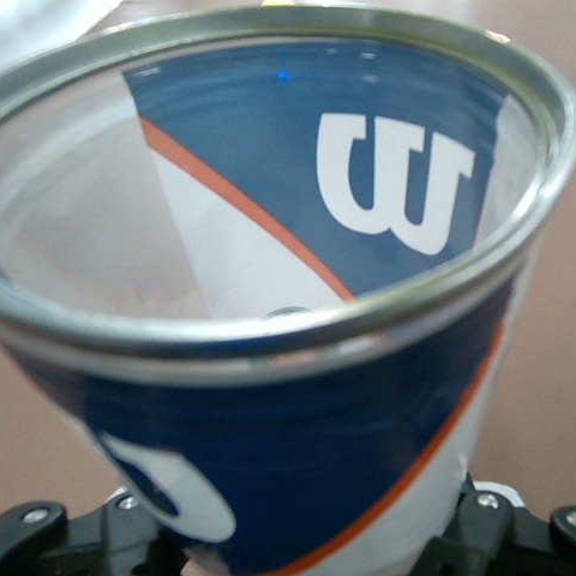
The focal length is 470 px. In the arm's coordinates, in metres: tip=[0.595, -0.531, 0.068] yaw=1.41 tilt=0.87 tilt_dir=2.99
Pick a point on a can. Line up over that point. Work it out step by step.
Can: pixel (255, 222)
Spot straight below the gripper: (338, 533)
Gap right in the picture ≈ -0.023 m
Gap up in the picture ≈ 0.060 m
Picture right, in the arm's axes = (cos(yaw), sin(yaw)) = (cos(1.41), sin(1.41)) = (0.160, 0.987)
Picture up, in the arm's axes = (-sin(yaw), cos(yaw)) = (-0.987, 0.160)
Move = gap right * picture right + gap up * picture up = -0.023 * (0.160, 0.987) + 0.060 * (-0.987, 0.160) = (-0.063, -0.013) m
New position = tip + move = (0.595, -0.531) + (-0.063, -0.013) = (0.532, -0.544) m
Distance to move = sqrt((-0.063)^2 + (-0.013)^2) = 0.064 m
Lined up before moving (within 0.02 m)? 0.064 >= 0.02, so no
